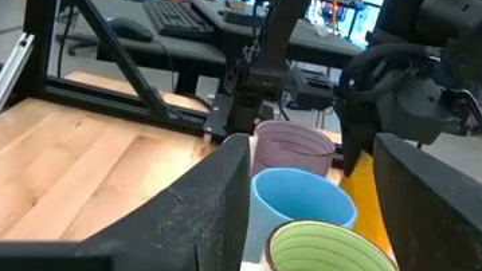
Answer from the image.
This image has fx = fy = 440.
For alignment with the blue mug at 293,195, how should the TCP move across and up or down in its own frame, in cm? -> 0.5 right and 18.0 down
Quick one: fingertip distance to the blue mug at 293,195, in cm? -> 29.0
